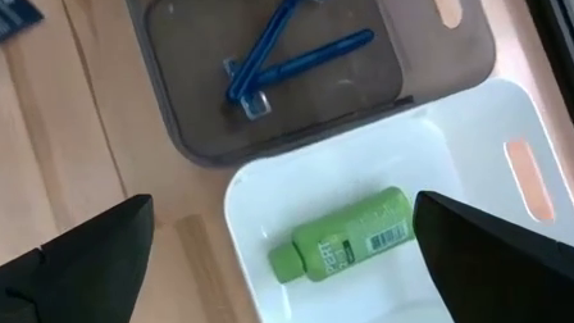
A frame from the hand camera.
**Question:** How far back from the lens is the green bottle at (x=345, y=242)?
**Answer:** 267 millimeters

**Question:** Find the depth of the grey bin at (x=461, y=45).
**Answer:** 268 millimeters

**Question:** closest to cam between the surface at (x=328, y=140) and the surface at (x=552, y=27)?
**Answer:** The surface at (x=328, y=140)

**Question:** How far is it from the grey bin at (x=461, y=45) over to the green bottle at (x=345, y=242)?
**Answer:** 144 millimeters

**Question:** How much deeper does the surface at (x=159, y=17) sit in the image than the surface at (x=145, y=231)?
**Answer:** 178 millimeters

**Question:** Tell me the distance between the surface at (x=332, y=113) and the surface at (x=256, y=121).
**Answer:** 56 millimeters

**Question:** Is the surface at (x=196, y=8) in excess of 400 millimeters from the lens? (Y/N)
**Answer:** N

